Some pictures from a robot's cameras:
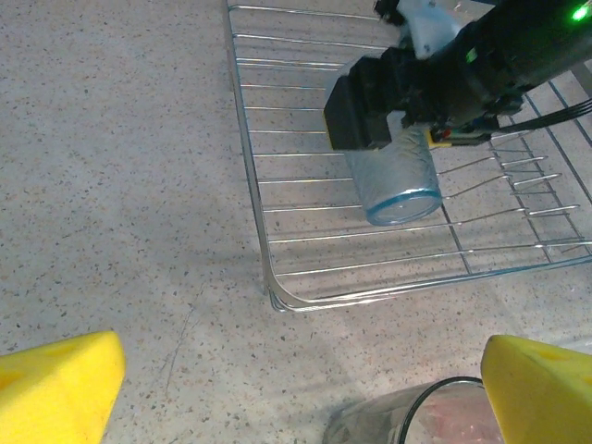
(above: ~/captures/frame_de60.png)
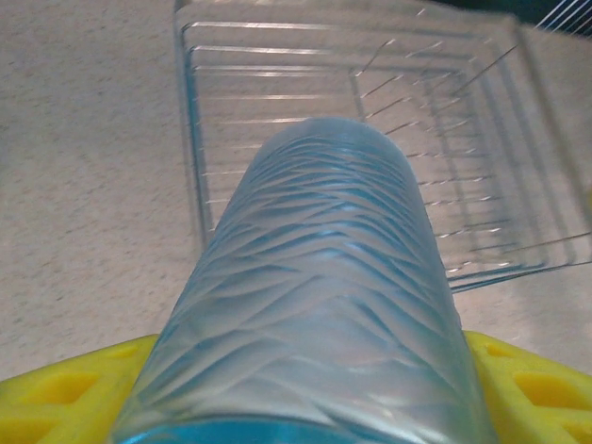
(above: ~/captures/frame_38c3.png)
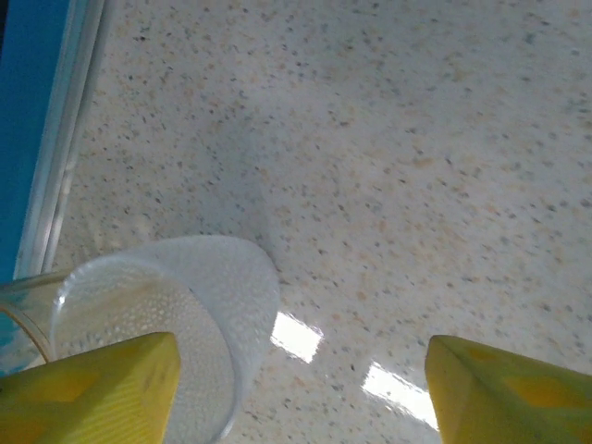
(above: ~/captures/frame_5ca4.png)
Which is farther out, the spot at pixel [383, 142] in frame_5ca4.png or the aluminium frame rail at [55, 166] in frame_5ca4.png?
The aluminium frame rail at [55, 166] in frame_5ca4.png
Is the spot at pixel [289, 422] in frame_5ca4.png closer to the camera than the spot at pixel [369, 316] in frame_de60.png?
Yes
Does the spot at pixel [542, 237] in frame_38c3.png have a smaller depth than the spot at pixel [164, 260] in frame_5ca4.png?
No
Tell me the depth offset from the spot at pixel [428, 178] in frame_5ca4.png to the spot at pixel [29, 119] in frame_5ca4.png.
61 mm
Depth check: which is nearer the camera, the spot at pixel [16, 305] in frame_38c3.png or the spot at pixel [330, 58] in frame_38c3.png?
The spot at pixel [16, 305] in frame_38c3.png
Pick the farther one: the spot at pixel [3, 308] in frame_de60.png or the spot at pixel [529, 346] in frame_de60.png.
The spot at pixel [3, 308] in frame_de60.png
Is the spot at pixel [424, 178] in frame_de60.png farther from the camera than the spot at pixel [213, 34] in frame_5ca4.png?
Yes
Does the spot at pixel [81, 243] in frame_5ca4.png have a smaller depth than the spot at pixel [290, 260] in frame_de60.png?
Yes
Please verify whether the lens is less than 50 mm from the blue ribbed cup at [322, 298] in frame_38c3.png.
No
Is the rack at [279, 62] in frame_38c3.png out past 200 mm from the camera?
Yes
